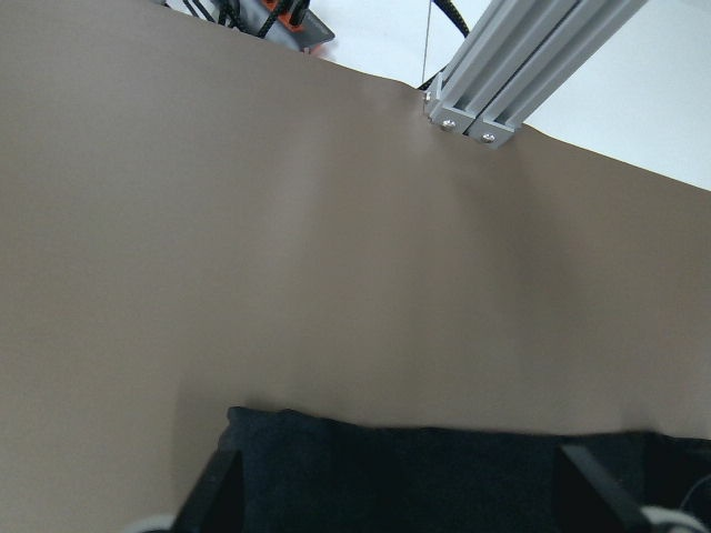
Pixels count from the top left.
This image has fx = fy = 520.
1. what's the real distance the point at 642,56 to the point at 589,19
0.425 metres
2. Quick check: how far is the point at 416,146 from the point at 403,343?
0.150 metres
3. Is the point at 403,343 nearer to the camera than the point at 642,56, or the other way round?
The point at 403,343
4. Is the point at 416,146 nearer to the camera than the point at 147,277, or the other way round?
The point at 147,277
